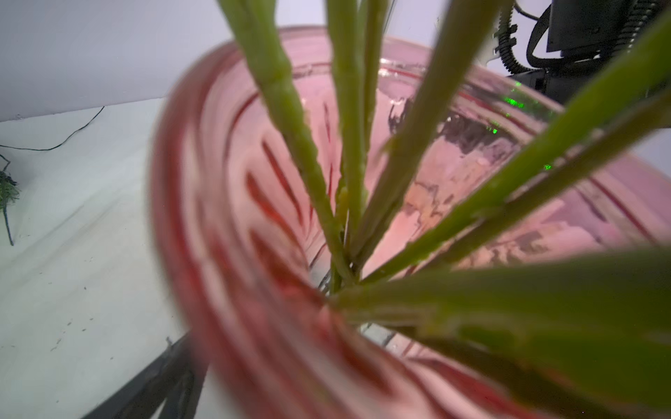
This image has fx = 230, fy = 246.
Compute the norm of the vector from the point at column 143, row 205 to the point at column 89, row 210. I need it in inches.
1.8

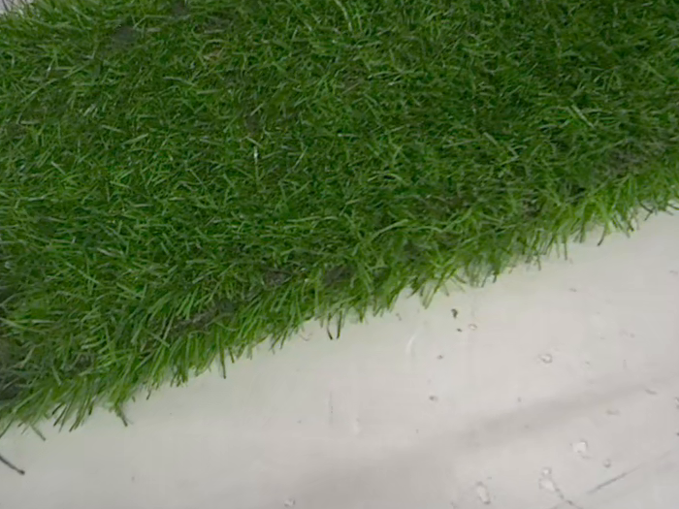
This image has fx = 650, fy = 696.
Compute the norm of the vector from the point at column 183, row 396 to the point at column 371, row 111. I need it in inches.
5.0

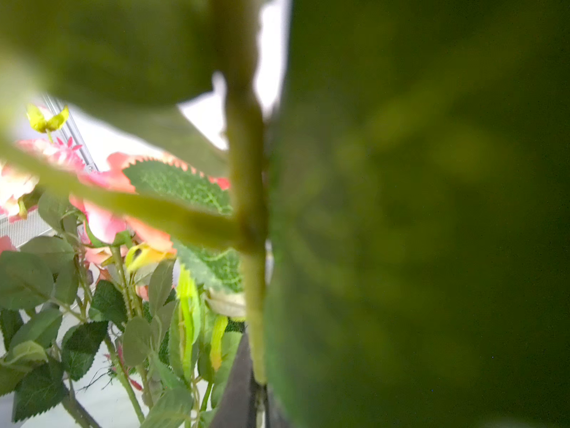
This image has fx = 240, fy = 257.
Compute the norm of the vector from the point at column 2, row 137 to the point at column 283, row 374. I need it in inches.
4.6

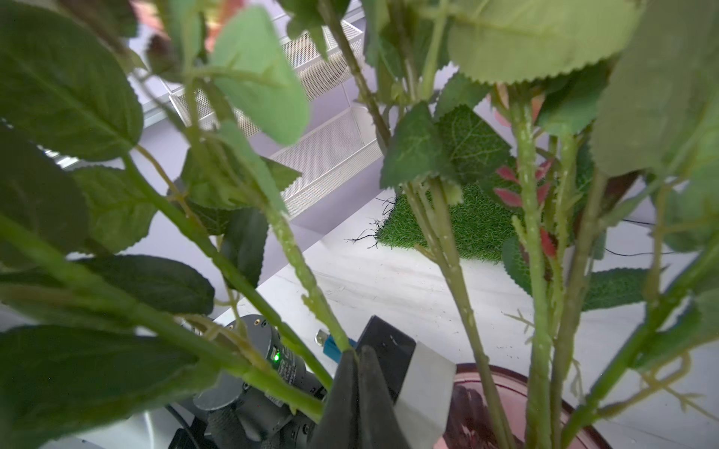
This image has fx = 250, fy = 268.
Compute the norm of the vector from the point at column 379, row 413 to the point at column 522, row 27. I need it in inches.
4.0

